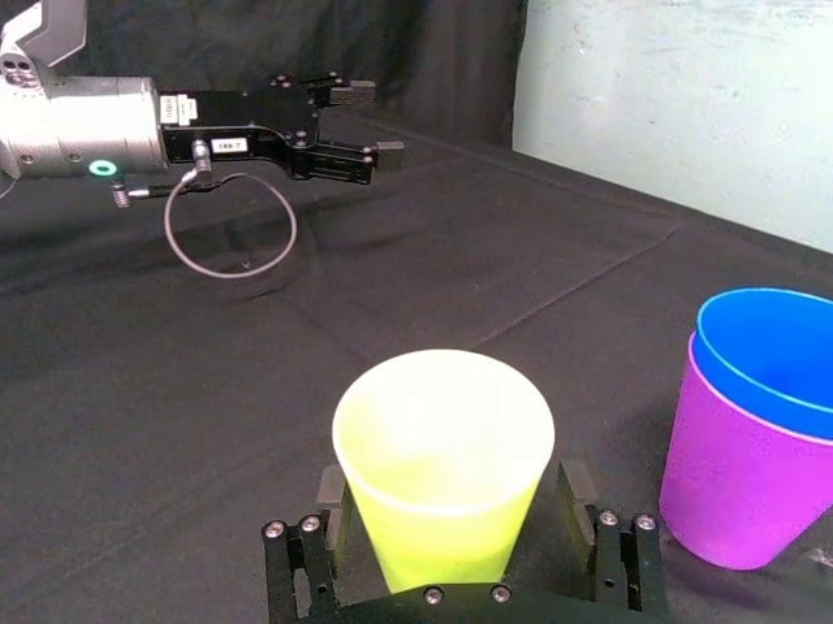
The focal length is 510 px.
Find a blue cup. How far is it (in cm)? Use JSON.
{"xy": [762, 338], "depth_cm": 19.3}
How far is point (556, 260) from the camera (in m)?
0.392
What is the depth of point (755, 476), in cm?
15.7
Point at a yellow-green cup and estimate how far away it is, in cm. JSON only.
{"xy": [444, 434], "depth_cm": 18.0}
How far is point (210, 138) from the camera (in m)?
0.317
